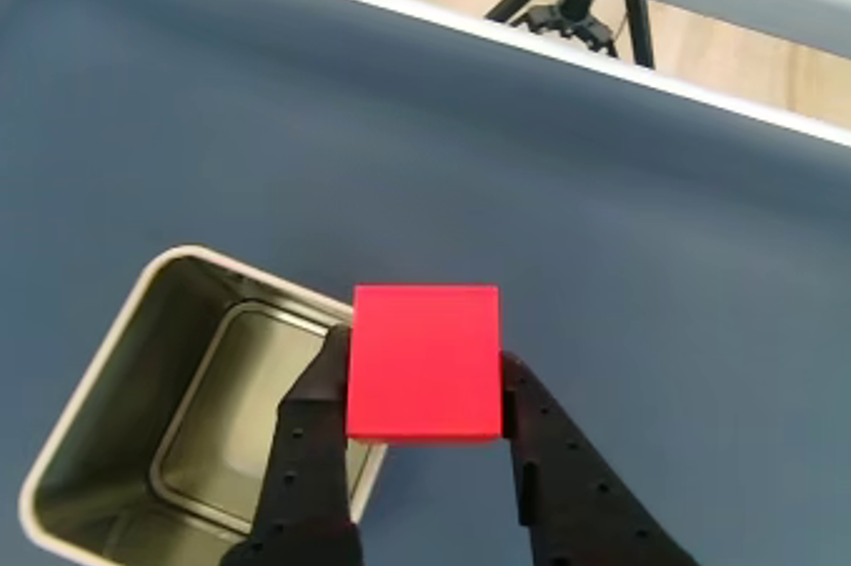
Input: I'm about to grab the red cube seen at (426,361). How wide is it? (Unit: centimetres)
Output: approx. 3.1 centimeters
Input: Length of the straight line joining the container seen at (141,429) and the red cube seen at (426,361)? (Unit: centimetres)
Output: approx. 13.7 centimeters
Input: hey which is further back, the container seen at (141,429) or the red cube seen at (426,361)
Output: the container
